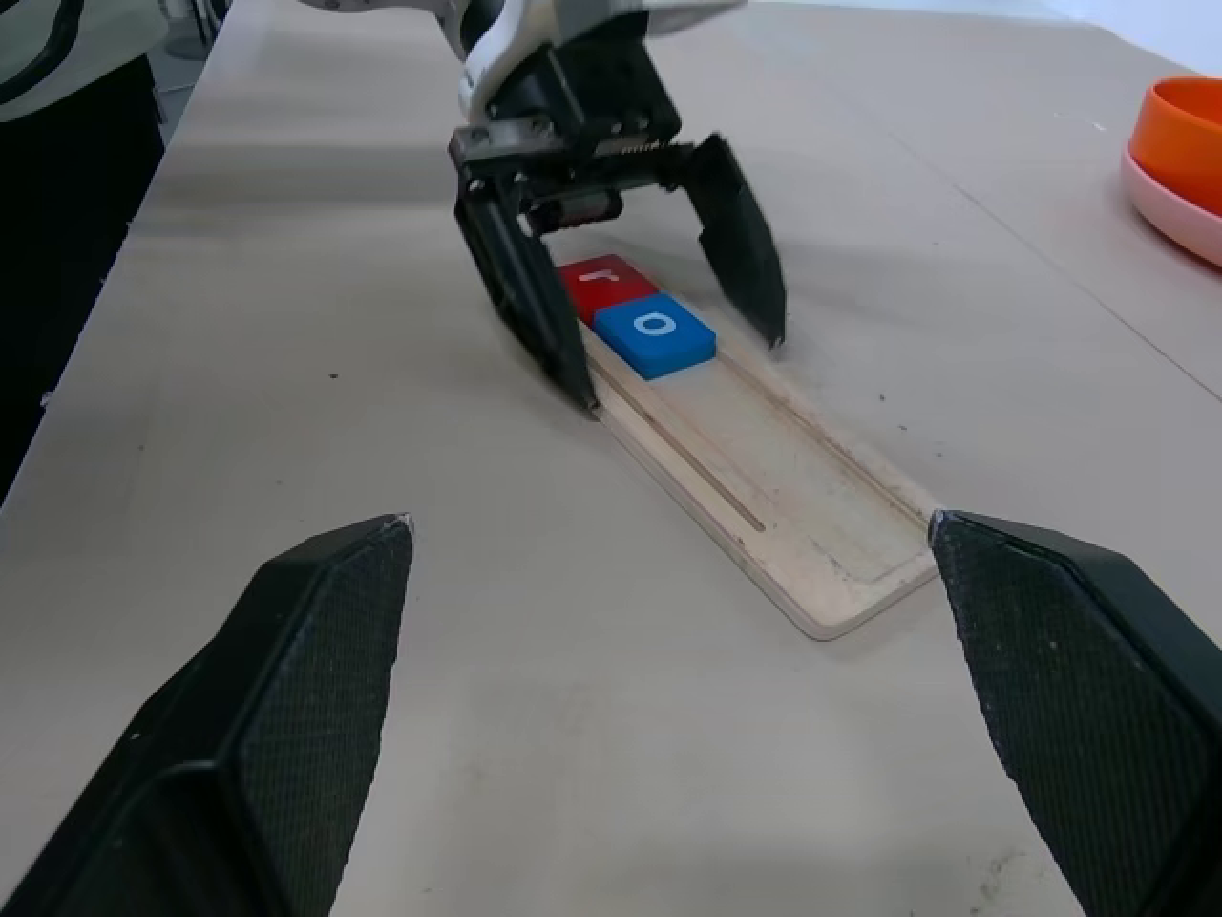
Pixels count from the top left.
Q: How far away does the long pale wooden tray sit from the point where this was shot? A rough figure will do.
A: 8 inches
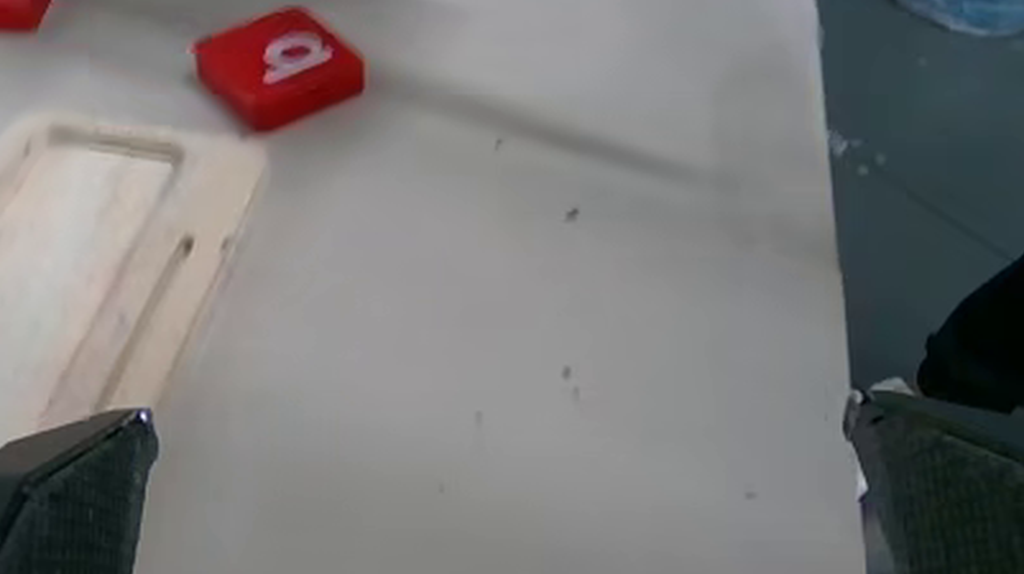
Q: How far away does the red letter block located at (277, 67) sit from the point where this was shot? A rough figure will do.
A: 9 inches
